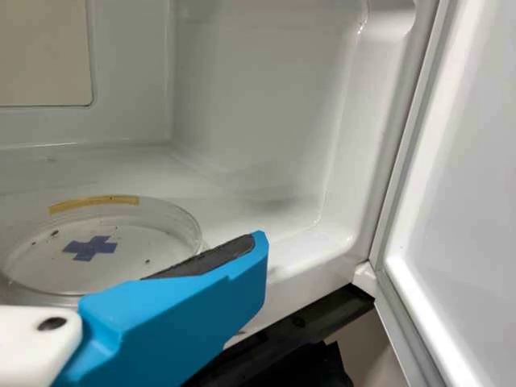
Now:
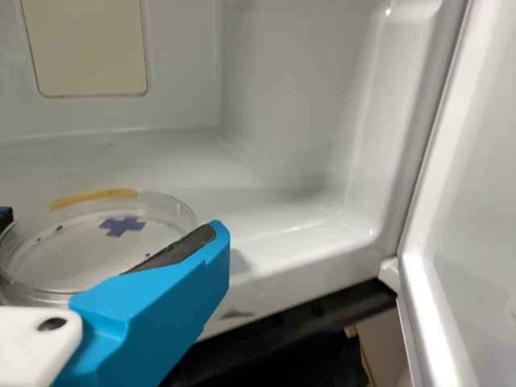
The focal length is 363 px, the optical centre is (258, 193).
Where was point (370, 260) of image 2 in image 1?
[346, 266]
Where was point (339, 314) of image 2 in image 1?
[322, 323]
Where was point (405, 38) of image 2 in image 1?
[379, 57]
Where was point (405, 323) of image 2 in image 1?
[389, 324]
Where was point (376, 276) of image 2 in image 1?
[350, 282]
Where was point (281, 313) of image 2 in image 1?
[269, 327]
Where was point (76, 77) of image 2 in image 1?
[11, 86]
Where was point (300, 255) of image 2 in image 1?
[287, 267]
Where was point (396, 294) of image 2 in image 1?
[373, 298]
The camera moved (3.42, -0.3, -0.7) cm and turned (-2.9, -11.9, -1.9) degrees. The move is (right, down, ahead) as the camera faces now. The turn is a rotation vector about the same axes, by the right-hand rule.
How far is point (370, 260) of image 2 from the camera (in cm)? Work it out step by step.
In image 1: (346, 266)
Lens distortion: small
With the camera's turn undone = (346, 266) rotated by (2.9, 11.9, 1.9) degrees = (428, 256)
Disparity in x = 428 - 370 = 58 px
Pixels from centre = 428 - 258 = 170 px
Depth = (focal length * move right - pixels from centre * move ahead) / disparity = (363 * 3.42 - 170 * (-0.7)) / 58 = (1241.46 - (-119)) / 58 = 1360.46 / 58 = 23.5 cm
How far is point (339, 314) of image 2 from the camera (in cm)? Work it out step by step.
In image 1: (322, 323)
Lens distortion: small
With the camera's turn undone = (322, 323) rotated by (2.9, 11.9, 1.9) degrees = (398, 313)
Disparity in x = 398 - 339 = 59 px
Pixels from centre = 398 - 258 = 140 px
Depth = (focal length * move right - pixels from centre * move ahead) / disparity = (363 * 3.42 - 140 * (-0.7)) / 59 = (1241.46 - (-98)) / 59 = 1339.46 / 59 = 22.7 cm
